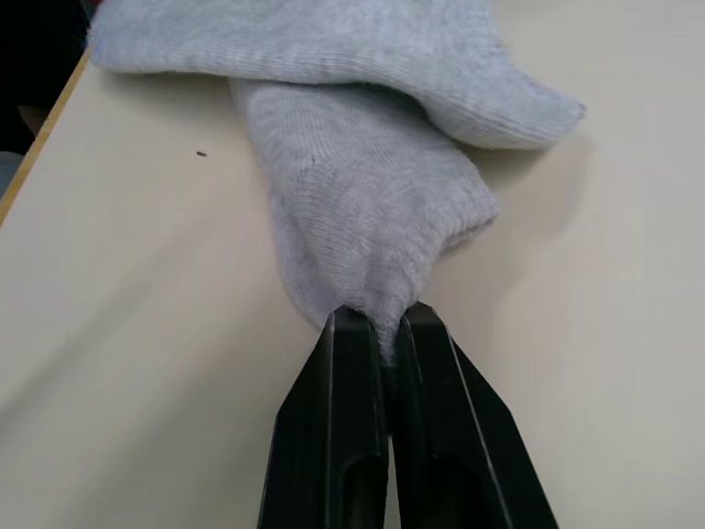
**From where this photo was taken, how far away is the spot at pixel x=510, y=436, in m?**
0.060 metres

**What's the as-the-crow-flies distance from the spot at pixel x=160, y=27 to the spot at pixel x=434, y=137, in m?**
0.106 metres

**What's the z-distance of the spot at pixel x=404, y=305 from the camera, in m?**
0.082 metres

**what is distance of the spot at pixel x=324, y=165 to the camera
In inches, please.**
4.2 inches

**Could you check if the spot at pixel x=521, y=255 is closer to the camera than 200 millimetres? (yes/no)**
yes

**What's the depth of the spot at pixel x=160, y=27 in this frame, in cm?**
15.0 centimetres

